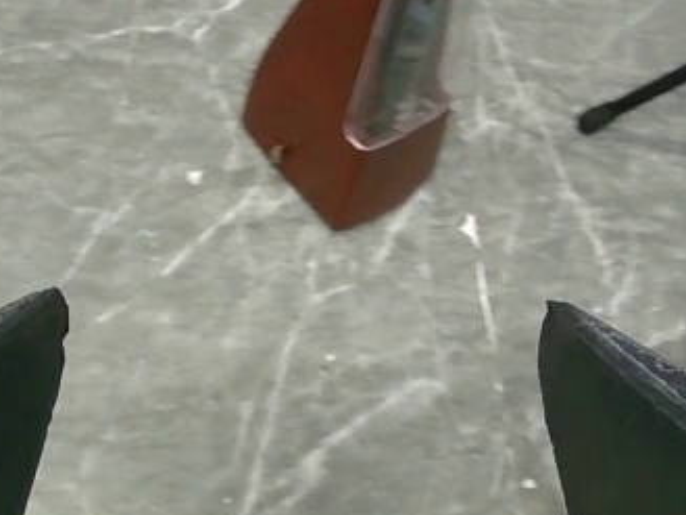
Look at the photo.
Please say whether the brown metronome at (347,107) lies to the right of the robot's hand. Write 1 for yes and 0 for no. 1
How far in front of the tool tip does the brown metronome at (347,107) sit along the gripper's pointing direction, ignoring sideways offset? 24.4 cm
